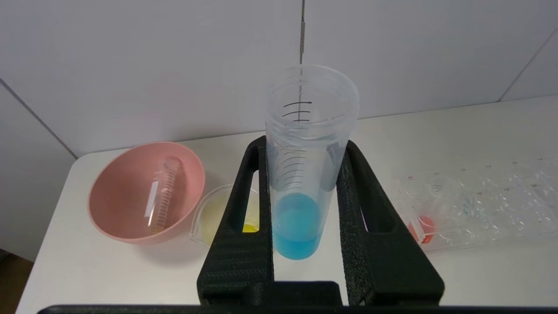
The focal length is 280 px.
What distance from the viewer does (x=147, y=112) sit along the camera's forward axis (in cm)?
44.4

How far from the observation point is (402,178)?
17.67 inches

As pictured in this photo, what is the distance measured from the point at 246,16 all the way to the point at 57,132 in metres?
0.357

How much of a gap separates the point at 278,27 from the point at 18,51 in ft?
1.047

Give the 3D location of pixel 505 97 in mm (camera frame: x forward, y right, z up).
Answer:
(540, 444, 111)

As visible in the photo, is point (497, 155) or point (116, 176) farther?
point (497, 155)

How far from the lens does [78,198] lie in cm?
44.3

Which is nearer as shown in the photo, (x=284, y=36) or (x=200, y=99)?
(x=284, y=36)

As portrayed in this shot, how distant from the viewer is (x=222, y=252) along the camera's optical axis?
2.93 inches

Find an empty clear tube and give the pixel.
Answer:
(161, 196)

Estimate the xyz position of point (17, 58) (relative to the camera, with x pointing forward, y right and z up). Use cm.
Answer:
(34.3, -31.8, 11.9)

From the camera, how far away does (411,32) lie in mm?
399

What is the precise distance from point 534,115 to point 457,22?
277 millimetres

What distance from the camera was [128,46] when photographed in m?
0.354

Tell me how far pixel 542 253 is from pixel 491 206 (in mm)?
78

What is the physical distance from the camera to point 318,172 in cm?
10.8

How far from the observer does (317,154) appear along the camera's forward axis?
10.1 cm

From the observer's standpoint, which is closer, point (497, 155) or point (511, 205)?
point (511, 205)
